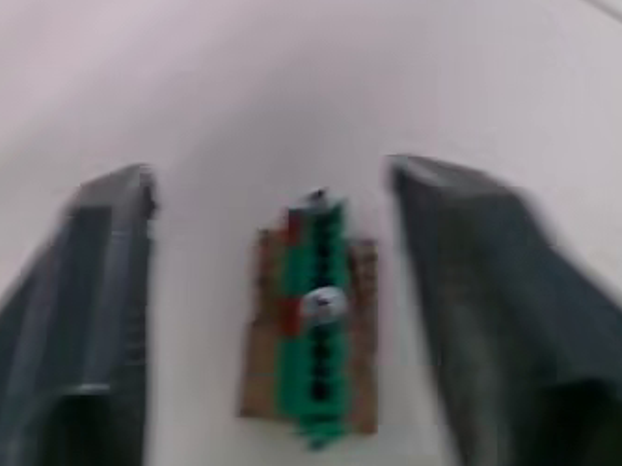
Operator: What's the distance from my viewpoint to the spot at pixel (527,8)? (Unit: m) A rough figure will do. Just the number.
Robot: 0.20
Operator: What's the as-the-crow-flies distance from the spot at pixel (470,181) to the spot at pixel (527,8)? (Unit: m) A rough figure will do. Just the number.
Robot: 0.13
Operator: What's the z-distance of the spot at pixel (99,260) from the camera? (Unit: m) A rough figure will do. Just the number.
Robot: 0.07
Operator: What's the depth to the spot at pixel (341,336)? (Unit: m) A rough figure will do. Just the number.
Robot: 0.14
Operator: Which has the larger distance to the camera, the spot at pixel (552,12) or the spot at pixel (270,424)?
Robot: spot at pixel (552,12)
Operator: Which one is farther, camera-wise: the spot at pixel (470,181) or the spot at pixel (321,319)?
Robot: spot at pixel (321,319)
